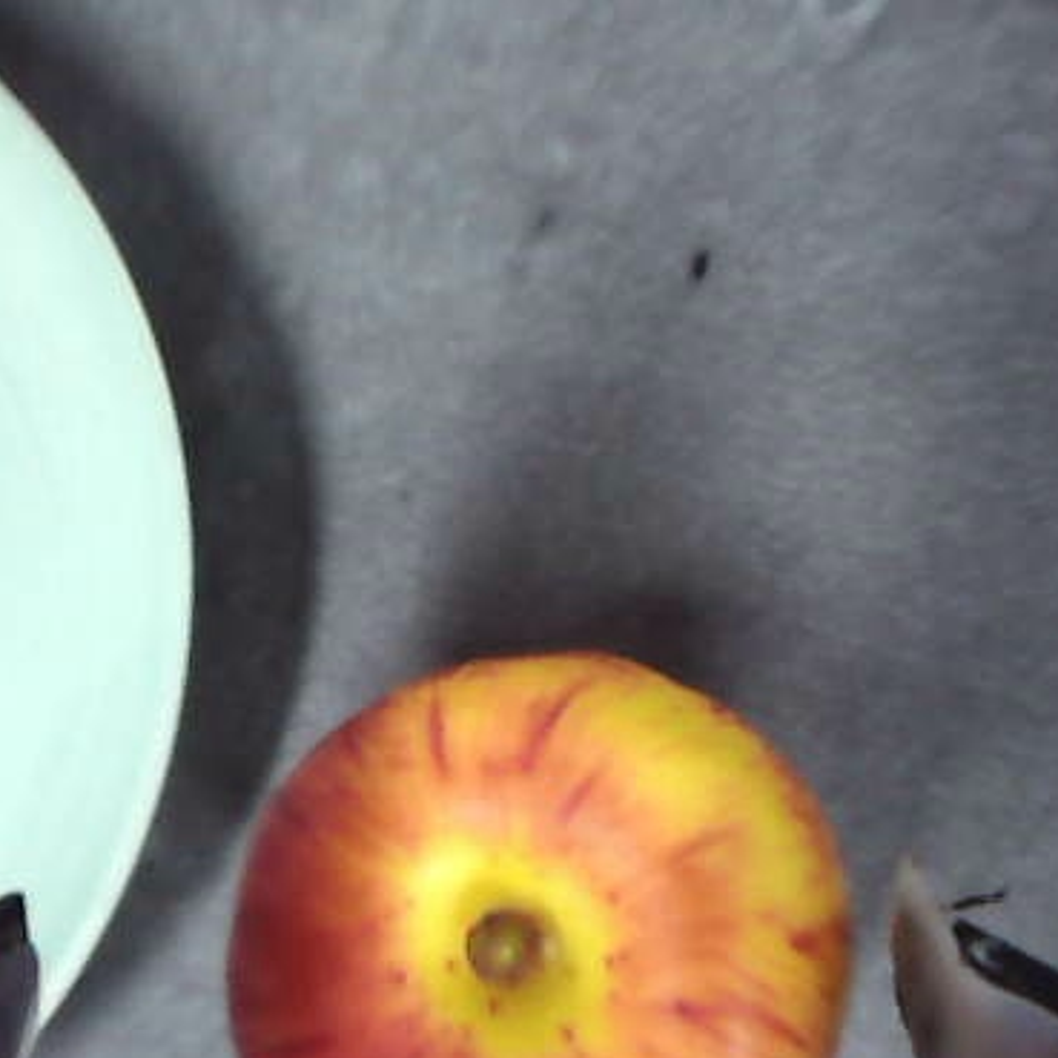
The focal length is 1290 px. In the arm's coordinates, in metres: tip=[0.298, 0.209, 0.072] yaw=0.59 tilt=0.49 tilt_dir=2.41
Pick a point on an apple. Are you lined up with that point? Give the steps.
Apple: pixel (537, 959)
Going straight down, the gripper lands at: (475, 930)
Error right in the picture ≈ 0.007 m
Error up in the picture ≈ -0.002 m
Picture right, in the arm's axes = (cos(yaw), sin(yaw)) = (cos(0.59), sin(0.59)) = (0.831, 0.556)
Picture up, in the arm's axes = (-sin(yaw), cos(yaw)) = (-0.556, 0.831)
Move = error right · picture right + error up · picture up = 0.007 · (0.831, 0.556) + (-0.002) · (-0.556, 0.831) = (0.007, 0.002) m
Target = tip + move = (0.298, 0.209) + (0.007, 0.002) = (0.305, 0.211) m
Length of the move = √(0.007² + 0.002²) = 0.007 m
Lined up (within 0.02 m)? 0.007 < 0.02, so yes
